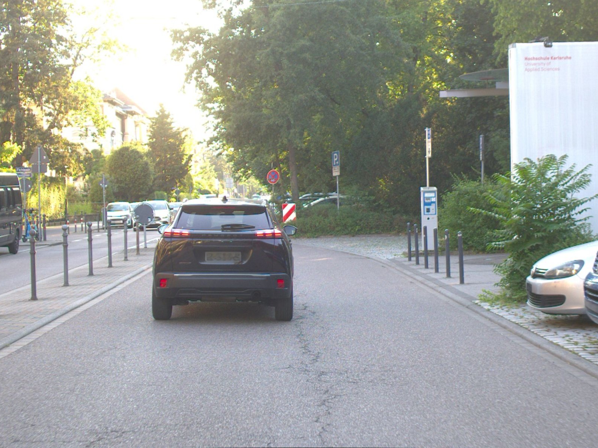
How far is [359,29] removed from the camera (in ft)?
157

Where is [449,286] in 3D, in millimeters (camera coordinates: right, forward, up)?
(2613, 22252, -1085)

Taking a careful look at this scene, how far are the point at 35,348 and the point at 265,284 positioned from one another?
10.1 ft

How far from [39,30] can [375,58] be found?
116ft

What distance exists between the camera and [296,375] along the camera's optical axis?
36.7 feet

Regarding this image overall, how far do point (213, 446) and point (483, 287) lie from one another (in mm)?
14199

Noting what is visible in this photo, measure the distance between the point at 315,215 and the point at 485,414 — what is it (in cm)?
4110

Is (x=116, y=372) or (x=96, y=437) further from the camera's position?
(x=116, y=372)

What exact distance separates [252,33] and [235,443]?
41.9 m

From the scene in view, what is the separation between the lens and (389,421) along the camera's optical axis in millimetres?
8922

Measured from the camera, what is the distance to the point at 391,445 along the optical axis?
7.98 meters

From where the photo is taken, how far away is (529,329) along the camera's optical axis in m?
14.8

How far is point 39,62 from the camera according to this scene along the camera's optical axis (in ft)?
254

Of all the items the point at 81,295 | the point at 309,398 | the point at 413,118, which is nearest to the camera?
the point at 309,398

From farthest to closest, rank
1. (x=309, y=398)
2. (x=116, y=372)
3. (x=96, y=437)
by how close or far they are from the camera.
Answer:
(x=116, y=372) > (x=309, y=398) > (x=96, y=437)

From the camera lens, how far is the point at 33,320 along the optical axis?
15.6 meters

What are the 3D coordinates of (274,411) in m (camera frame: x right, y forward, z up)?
(-0.17, 9.19, -1.34)

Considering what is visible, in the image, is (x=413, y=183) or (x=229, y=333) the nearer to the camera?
(x=229, y=333)

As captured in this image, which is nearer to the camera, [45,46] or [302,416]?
[302,416]

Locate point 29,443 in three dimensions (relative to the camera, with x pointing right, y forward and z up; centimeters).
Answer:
(-170, 810, -138)

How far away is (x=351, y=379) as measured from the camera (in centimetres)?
1091

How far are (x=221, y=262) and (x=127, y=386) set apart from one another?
15.6ft

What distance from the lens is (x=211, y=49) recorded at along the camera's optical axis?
4961 centimetres
